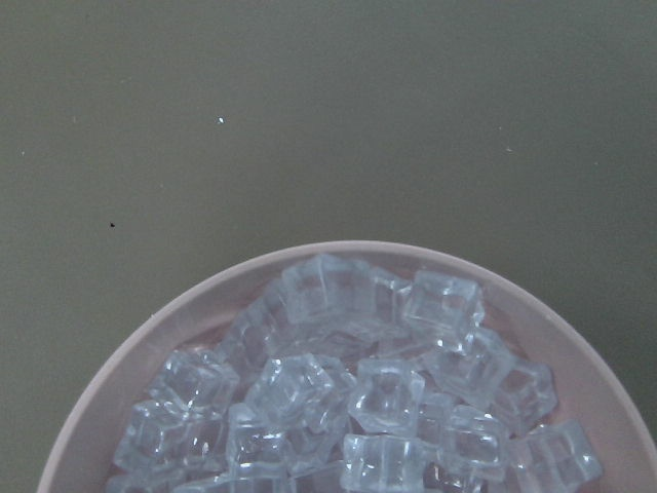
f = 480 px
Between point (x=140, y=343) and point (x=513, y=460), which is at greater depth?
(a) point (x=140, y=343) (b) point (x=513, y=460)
b
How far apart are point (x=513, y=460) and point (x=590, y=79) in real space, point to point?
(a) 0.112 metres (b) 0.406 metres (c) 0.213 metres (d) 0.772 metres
c
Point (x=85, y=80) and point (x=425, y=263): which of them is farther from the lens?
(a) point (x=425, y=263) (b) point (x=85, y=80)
b
